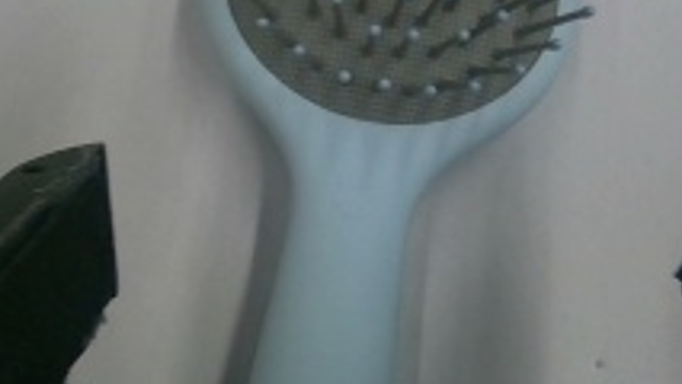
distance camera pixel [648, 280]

5.4 inches

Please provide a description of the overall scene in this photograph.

A pale blue hairbrush with dark, light-tipped bristles lies on a plain, light surface, and its head is partly cut off by the top of the image. A dark gripper finger is visible at the left edge, and a small dark tip appears at the right edge.

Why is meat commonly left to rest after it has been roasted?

Resting allows the juices to redistribute, so that fewer are lost when the meat is carved.

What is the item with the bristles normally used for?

It is normally used for brushing and detangling hair.

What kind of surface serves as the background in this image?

The background is a plain, pale, greyish-white surface.

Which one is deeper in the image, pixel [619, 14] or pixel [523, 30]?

pixel [619, 14]

